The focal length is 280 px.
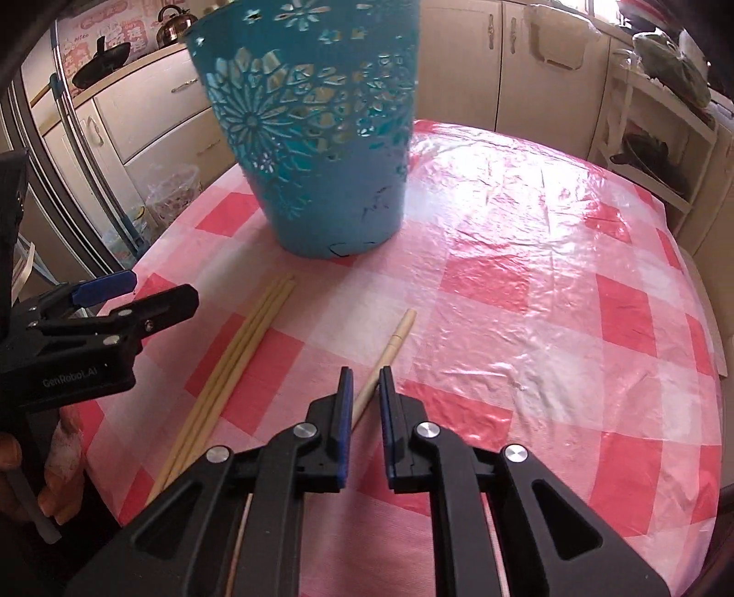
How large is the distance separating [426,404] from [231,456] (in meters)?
0.09

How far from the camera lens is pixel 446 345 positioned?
138mm

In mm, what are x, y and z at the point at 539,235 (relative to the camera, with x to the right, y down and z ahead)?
(129, -54, 179)

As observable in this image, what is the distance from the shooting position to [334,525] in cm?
9.2

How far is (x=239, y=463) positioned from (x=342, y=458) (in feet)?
0.10

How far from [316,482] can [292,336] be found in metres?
0.09

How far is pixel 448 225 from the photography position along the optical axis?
0.19 m

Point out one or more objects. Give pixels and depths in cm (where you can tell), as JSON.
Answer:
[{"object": "teal cut-out basket", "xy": [312, 138], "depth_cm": 10.7}, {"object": "single chopstick", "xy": [395, 345], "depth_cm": 14.1}, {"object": "white shelf rack", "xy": [652, 152]}]

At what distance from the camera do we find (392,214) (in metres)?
0.17

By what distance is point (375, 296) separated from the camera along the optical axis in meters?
0.16

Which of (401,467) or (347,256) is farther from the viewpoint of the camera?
(347,256)

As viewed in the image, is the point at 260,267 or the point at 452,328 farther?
the point at 260,267

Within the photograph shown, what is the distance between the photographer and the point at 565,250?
0.17 metres

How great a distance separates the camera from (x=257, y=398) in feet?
0.42

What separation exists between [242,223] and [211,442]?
0.568ft

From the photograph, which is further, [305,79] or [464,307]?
[464,307]

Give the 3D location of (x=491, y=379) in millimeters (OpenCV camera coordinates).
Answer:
(60, 35, 125)

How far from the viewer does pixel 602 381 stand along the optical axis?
0.11m
